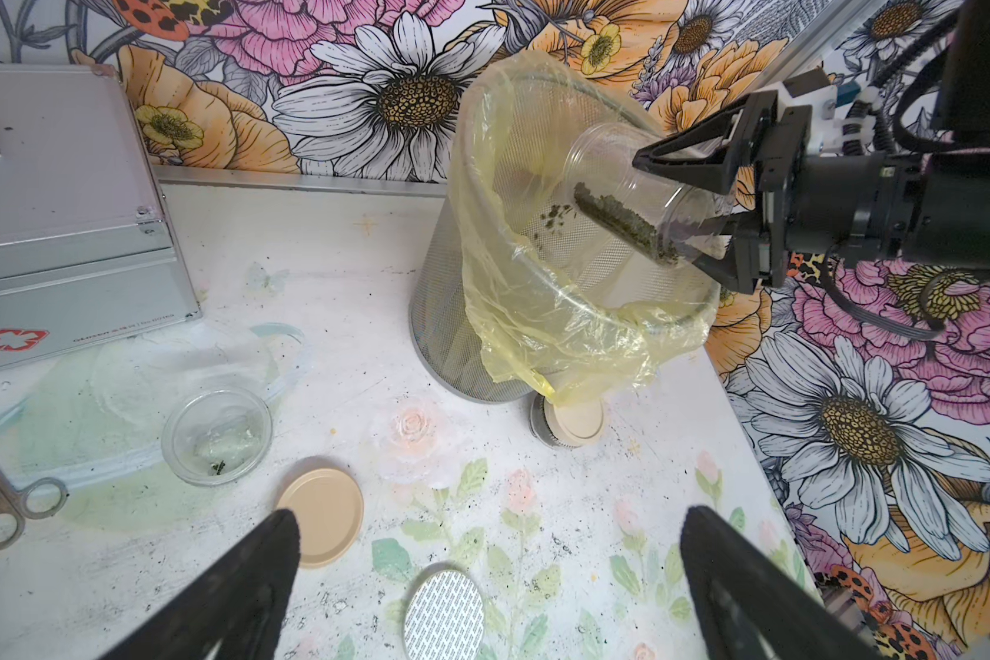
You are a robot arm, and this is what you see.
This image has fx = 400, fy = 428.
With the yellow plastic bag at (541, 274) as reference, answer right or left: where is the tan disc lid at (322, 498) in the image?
left
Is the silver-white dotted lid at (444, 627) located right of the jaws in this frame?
no
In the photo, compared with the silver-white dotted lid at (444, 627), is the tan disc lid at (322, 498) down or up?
up
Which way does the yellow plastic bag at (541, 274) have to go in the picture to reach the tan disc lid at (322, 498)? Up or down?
down
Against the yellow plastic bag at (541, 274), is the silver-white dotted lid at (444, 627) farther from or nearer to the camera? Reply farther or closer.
farther
